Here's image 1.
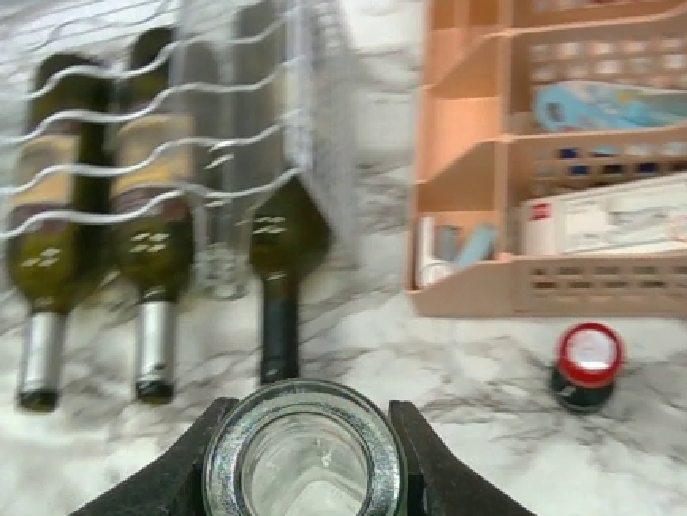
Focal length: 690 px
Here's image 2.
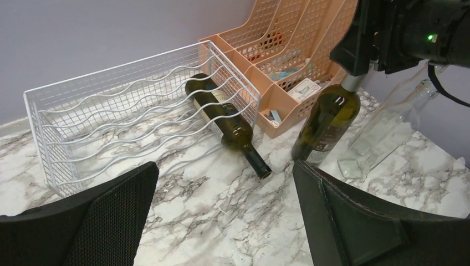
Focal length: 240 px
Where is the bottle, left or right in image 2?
right
